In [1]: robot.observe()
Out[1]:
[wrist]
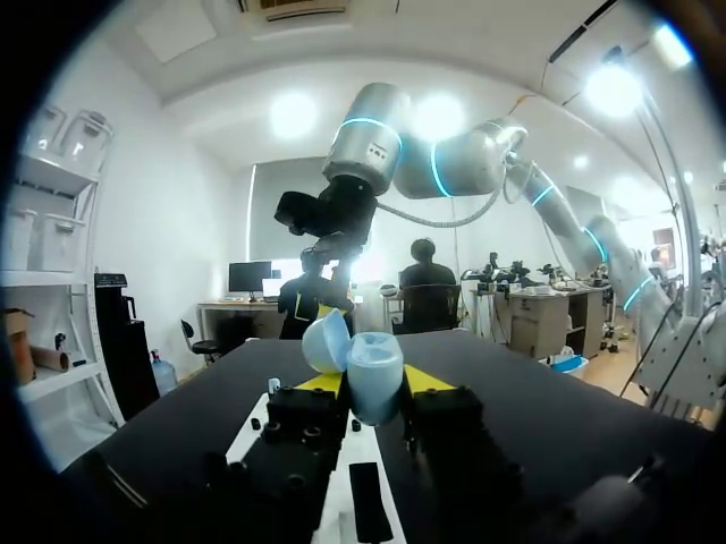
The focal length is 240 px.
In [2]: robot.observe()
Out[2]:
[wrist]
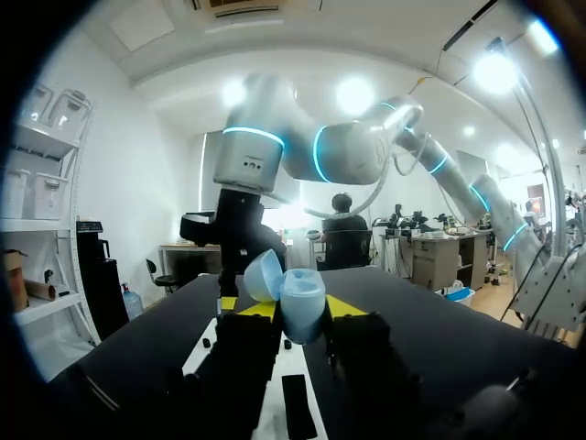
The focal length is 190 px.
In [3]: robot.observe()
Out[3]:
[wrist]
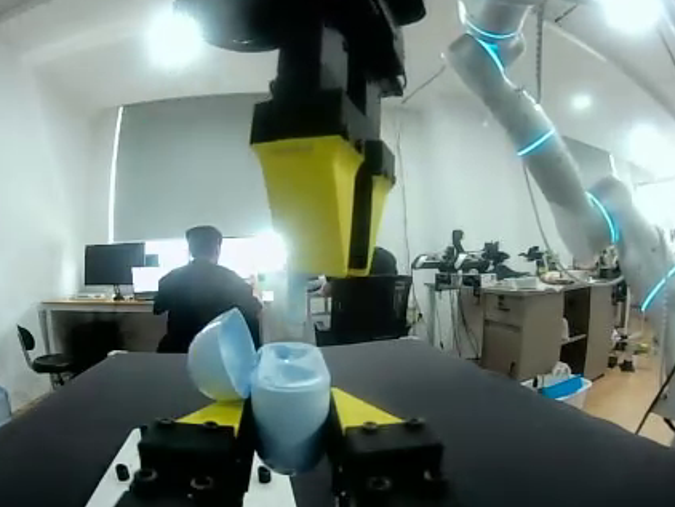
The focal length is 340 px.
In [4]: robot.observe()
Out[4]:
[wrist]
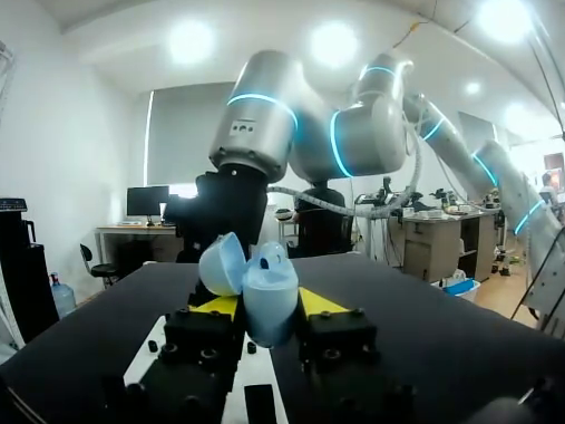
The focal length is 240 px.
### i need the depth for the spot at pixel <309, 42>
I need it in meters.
1.87

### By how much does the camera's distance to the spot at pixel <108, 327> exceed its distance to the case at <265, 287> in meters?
0.14

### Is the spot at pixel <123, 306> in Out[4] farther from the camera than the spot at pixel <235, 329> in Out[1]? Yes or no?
No

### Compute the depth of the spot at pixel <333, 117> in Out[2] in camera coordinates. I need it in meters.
2.50

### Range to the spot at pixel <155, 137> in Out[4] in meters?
2.48

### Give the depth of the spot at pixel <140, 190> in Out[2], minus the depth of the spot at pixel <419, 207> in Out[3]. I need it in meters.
-1.37

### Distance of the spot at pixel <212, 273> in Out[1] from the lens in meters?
2.19

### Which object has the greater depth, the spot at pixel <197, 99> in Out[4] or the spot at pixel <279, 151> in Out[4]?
spot at pixel <197, 99> in Out[4]

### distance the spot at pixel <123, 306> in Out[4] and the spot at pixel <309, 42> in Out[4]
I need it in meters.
2.46

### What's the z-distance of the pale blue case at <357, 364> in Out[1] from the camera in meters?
0.10

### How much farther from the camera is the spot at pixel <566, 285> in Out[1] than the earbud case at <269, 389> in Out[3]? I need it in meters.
1.50

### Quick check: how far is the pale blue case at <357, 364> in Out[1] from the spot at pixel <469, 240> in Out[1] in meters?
3.05

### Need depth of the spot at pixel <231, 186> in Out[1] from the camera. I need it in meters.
2.50

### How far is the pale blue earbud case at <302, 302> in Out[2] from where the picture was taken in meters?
0.09

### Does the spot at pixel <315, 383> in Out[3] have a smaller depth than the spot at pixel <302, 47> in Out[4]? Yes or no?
Yes

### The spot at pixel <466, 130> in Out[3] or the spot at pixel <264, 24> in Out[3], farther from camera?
spot at pixel <466, 130> in Out[3]

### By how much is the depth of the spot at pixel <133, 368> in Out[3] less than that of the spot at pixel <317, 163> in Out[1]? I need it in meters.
2.17

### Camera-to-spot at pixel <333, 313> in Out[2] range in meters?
0.09

